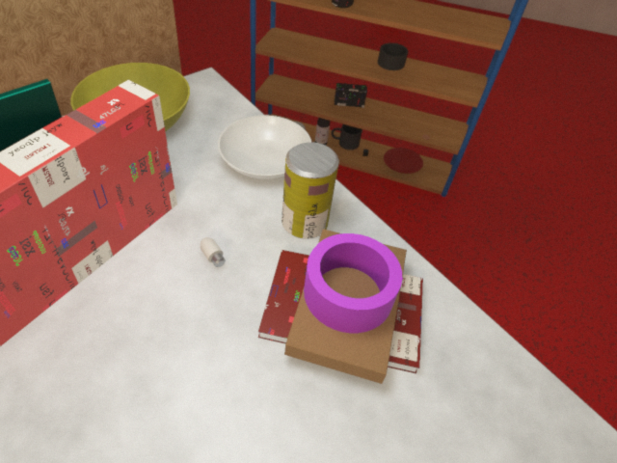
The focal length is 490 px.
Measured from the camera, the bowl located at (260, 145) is 79.2 centimeters away.
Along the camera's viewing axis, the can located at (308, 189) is 59.7 centimeters out.
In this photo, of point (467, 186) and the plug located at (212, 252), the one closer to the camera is the plug located at (212, 252).
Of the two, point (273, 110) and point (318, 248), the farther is point (273, 110).
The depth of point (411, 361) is 55.1 centimeters.
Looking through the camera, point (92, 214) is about 55.3 centimeters away.
